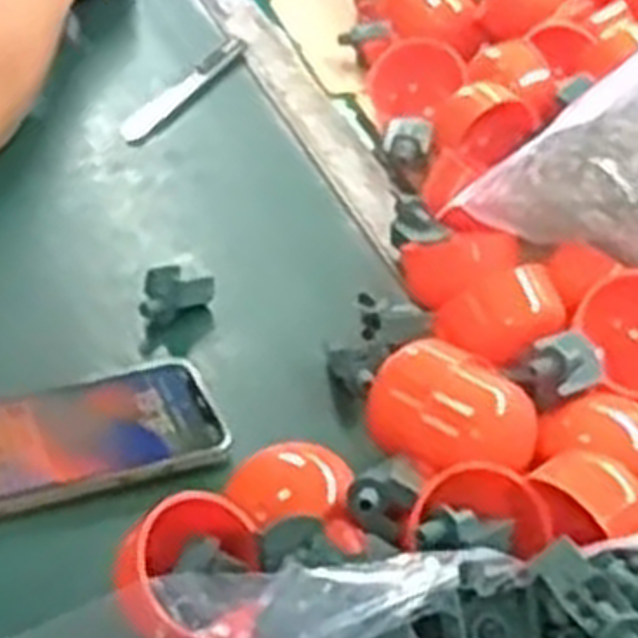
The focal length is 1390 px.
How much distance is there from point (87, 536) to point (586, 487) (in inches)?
8.86

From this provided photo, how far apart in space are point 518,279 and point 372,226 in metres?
0.138

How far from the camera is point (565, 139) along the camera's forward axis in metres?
0.764

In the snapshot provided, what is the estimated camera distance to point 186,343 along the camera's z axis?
76.9 cm

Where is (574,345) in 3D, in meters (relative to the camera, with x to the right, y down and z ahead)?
(0.120, 0.012, 0.676)

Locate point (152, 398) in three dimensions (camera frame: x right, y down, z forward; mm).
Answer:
(-85, 41, 702)

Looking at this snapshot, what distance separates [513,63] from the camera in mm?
935

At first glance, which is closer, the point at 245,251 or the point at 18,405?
the point at 18,405

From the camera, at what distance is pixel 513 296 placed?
2.368ft

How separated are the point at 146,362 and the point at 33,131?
283 mm

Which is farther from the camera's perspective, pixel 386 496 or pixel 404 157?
pixel 404 157

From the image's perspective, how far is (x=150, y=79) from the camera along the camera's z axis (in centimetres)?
97.9

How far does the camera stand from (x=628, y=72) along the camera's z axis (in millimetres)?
767

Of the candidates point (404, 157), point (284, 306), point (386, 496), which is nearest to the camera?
point (386, 496)

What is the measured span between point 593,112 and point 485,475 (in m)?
0.247

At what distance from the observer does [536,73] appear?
0.931 m

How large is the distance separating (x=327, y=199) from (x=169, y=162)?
0.112m

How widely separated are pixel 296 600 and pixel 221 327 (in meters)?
0.287

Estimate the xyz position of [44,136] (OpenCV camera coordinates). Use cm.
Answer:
(-18.8, -12.6, 93.9)

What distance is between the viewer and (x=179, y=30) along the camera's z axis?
3.397ft

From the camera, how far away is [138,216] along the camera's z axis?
2.790 ft

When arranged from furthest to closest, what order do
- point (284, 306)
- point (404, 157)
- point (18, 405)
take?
1. point (404, 157)
2. point (284, 306)
3. point (18, 405)

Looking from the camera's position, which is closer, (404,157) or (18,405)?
(18,405)
